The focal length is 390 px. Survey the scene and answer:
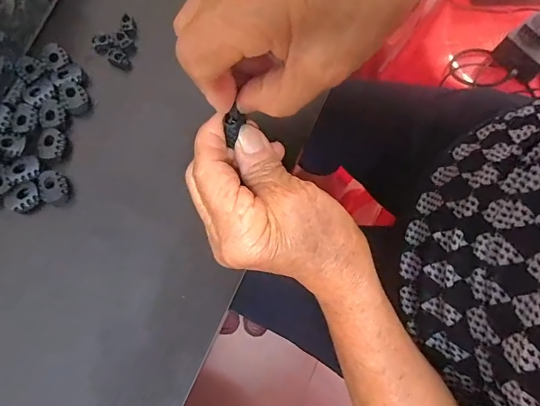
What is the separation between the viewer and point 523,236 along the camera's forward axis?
25.2 centimetres

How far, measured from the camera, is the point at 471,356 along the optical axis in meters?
0.281

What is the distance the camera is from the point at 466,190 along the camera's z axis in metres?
0.312

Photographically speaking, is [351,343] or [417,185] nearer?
[351,343]

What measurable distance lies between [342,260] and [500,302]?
125 millimetres

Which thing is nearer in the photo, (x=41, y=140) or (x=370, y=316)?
(x=370, y=316)

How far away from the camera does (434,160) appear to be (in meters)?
0.491

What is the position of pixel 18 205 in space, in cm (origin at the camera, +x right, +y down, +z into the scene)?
(-16.1, 0.1, 24.9)

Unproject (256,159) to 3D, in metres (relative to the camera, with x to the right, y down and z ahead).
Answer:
(-0.008, -0.025, 0.218)

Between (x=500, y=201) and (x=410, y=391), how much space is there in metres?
0.146

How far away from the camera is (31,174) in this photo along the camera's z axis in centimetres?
25.6

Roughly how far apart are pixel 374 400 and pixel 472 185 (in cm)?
17.6

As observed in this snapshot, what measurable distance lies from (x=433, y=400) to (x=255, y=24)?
235 mm

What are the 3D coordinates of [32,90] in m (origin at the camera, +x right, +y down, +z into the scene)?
(-0.166, -0.079, 0.270)

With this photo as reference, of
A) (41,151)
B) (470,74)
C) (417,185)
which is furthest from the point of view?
(470,74)

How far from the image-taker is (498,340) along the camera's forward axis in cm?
25.3

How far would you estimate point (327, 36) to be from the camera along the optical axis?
0.512 feet

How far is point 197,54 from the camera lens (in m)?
0.159

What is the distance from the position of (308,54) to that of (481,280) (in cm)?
20.8

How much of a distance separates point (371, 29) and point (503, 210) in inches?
7.22

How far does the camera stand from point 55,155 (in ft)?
0.846

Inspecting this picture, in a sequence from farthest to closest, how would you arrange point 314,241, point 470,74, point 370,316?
point 470,74 > point 370,316 > point 314,241
